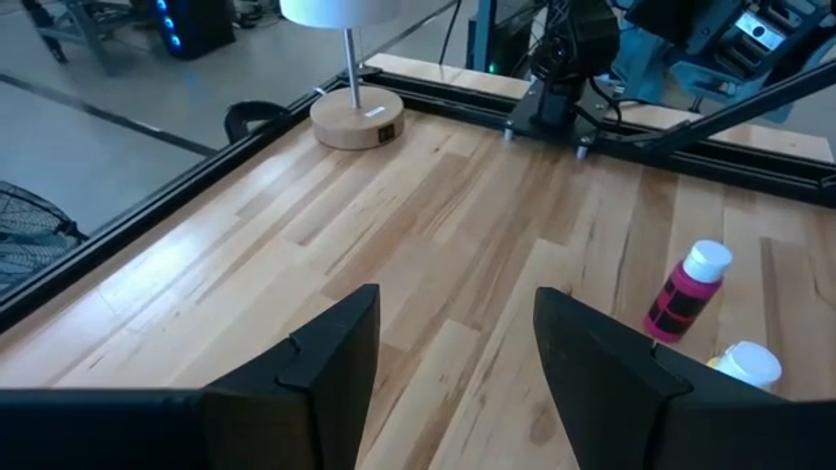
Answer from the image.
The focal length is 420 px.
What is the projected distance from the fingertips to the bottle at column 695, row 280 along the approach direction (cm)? 19.6 cm from the fingertips.
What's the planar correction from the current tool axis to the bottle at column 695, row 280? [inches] It's 7.9 in right and 3.3 in down.
